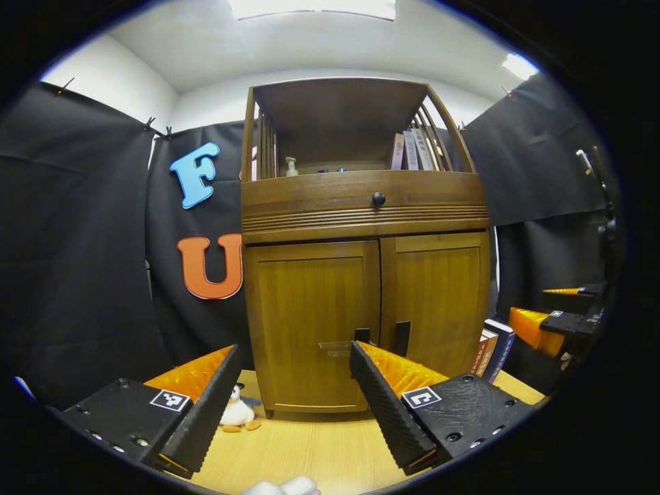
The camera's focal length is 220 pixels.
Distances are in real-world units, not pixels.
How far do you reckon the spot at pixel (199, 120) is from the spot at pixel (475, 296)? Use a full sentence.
The straight-line distance between the spot at pixel (199, 120) and the spot at pixel (475, 296) is 143.5 centimeters.
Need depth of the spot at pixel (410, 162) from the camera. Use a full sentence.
The camera sees the spot at pixel (410, 162) at a depth of 62.9 centimeters.
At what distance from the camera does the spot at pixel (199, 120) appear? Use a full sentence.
Seen from the camera, the spot at pixel (199, 120) lies at a depth of 84.9 centimeters.
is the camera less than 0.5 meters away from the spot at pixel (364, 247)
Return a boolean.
true
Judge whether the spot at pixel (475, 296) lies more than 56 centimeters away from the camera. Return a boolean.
false
